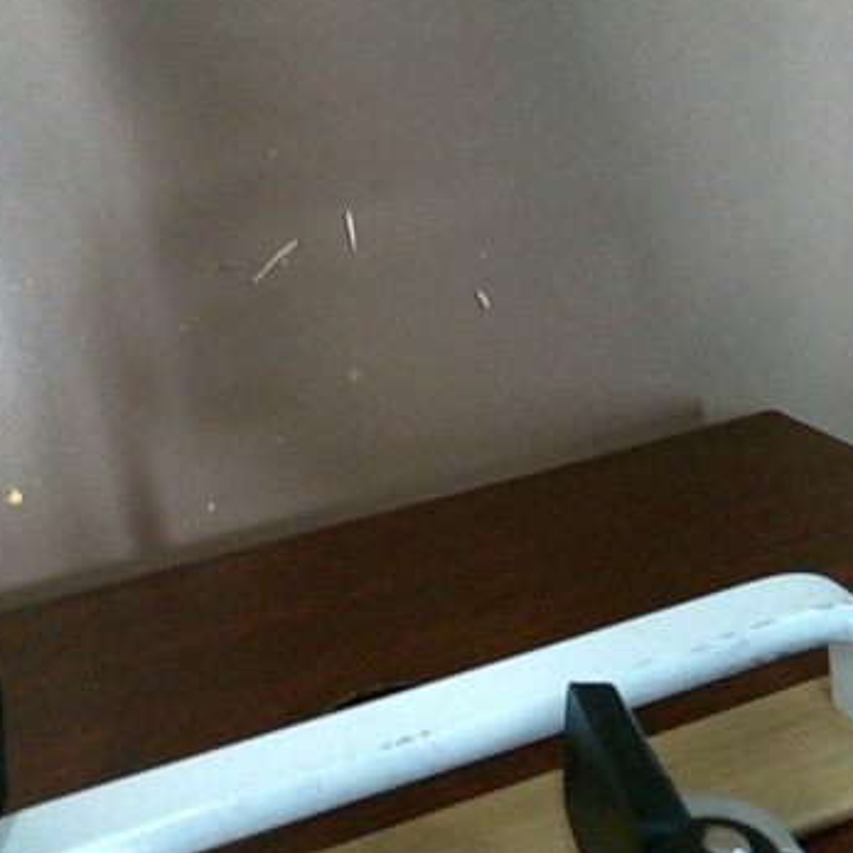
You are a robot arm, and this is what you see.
1. how should the end effector move to reach the white handle, relative to itself
Give it in m.
left 0.030 metres, then down 0.011 metres, then back 0.021 metres
